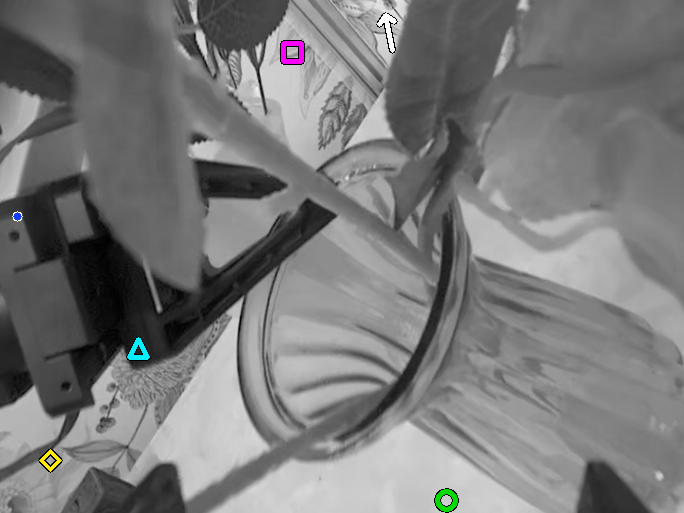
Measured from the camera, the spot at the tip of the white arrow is 66.0 cm away.
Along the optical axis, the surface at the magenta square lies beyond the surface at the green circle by 33.8 cm.
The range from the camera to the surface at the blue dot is 16.9 cm.
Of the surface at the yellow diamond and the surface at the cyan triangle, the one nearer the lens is the surface at the cyan triangle.
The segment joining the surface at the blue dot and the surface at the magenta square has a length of 60.6 cm.
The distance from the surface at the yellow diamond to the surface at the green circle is 52.1 cm.
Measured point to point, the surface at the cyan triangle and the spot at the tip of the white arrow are 55.7 cm apart.
